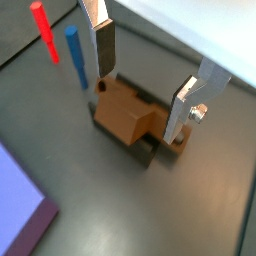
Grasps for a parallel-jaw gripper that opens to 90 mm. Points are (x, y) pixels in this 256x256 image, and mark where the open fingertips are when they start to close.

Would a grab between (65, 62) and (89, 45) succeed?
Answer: Yes

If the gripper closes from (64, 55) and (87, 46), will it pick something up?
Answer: Yes

